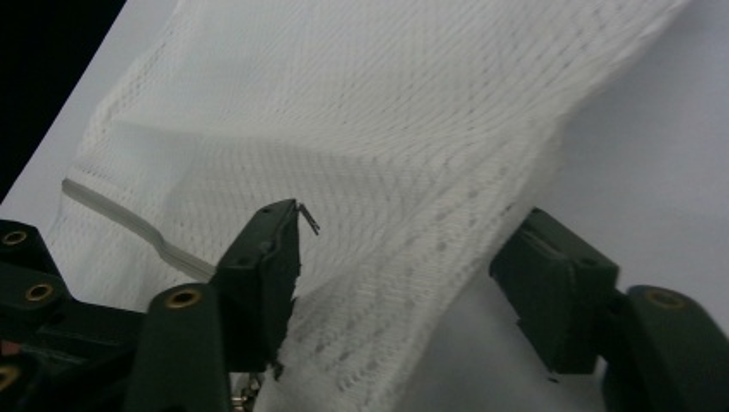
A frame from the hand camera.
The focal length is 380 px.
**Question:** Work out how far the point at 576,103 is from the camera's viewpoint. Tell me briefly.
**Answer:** The point at 576,103 is at a depth of 0.109 m.

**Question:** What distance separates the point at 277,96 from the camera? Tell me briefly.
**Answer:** From the lens, the point at 277,96 is about 0.222 m away.

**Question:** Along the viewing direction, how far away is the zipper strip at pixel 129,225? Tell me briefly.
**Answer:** The zipper strip at pixel 129,225 appears at a camera distance of 0.245 m.

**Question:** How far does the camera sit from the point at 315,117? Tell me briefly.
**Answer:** From where the picture was taken, the point at 315,117 is about 0.199 m away.

